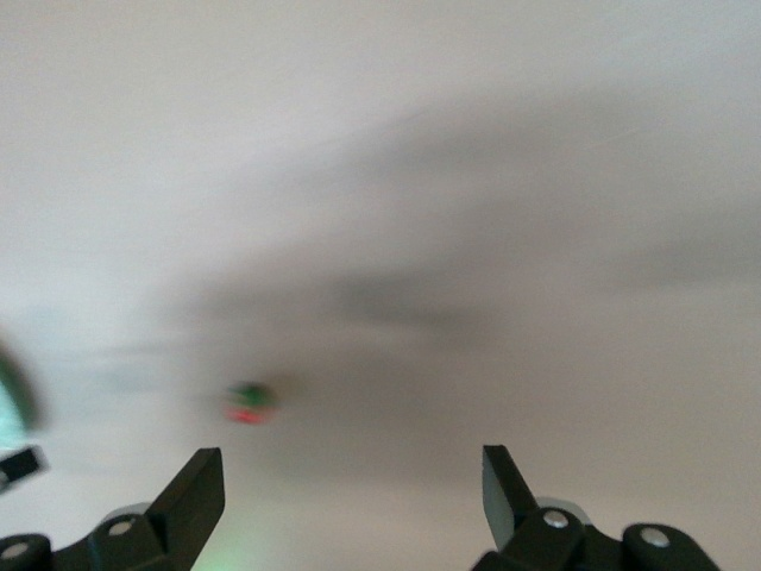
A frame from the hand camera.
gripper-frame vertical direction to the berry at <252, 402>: Down.
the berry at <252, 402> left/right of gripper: Left.
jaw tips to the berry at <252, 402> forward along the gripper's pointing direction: 24.5 centimetres.
